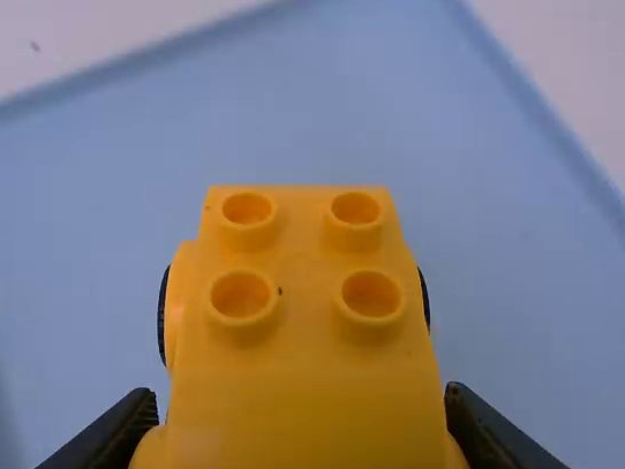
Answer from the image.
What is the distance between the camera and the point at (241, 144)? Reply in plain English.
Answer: The point at (241, 144) sits about 21.4 centimetres away.
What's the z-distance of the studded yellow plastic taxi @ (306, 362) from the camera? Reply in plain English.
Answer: Estimated at 6.1 centimetres.
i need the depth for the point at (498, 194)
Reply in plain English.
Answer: Somewhere near 20.7 centimetres.
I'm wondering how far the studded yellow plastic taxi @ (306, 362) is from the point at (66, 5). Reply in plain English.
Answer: 26.9 centimetres or so.
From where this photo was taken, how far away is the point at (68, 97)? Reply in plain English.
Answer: Approximately 22.1 centimetres.
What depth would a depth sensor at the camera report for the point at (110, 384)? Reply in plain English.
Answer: It's roughly 17.5 centimetres from the lens.
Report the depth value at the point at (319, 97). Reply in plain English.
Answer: That's 22.5 centimetres.
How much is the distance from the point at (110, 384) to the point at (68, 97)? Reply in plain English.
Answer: About 14.2 centimetres, straight-line.
